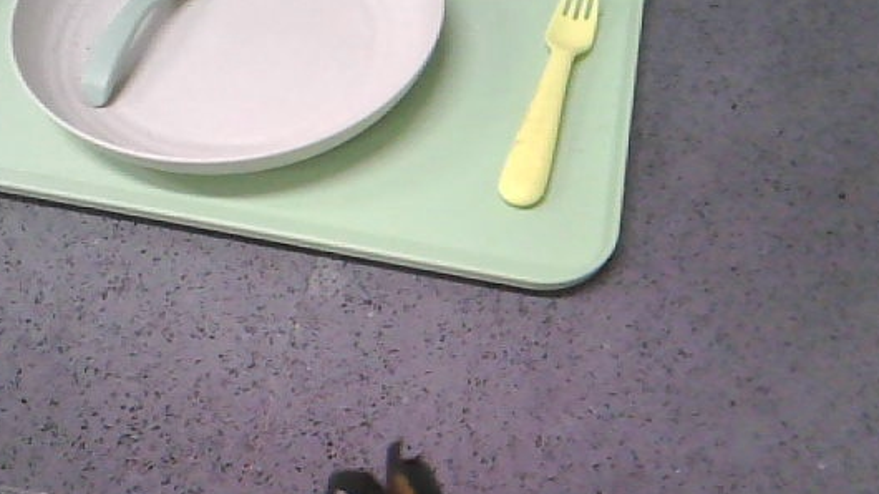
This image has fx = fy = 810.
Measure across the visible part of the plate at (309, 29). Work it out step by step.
True size ~ 20.9 cm
Edges: (12, 51), (430, 51)
Size in pixels = 430 - 12 = 418 px
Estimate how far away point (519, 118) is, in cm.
41.5
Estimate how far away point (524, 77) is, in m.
0.43
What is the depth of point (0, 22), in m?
0.46
